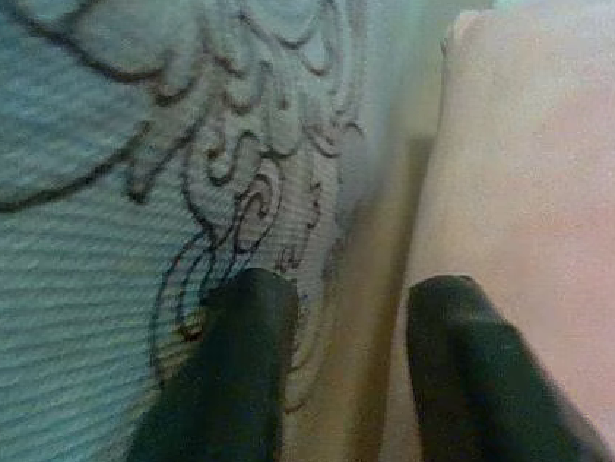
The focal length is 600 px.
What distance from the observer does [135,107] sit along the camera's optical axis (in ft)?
0.25

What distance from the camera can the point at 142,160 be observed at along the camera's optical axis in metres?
0.08

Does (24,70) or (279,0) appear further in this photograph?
(279,0)

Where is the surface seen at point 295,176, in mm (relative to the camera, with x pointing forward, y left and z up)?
(126, 3, 11)

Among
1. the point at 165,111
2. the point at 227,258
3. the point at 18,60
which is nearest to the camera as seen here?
the point at 18,60

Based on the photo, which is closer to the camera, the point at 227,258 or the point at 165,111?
the point at 165,111

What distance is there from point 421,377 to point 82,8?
6.8 cm

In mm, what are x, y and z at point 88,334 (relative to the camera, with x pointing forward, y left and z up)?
(77, 29, -13)

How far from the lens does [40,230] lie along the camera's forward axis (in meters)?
0.07

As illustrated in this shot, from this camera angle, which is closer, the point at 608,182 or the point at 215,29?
the point at 215,29

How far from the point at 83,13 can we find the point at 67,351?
40 millimetres

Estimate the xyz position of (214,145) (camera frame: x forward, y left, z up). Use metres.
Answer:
(0.093, 0.015, 0.013)

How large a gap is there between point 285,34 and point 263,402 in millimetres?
72

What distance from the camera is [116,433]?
85mm

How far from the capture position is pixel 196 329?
98mm

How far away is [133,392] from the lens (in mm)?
87

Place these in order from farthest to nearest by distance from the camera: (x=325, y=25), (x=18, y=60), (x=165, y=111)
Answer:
(x=325, y=25) → (x=165, y=111) → (x=18, y=60)

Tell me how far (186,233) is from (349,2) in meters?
0.09

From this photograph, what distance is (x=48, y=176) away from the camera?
0.218 ft

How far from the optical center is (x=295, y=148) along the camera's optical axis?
12.4 centimetres

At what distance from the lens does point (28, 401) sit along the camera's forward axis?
7.0 centimetres
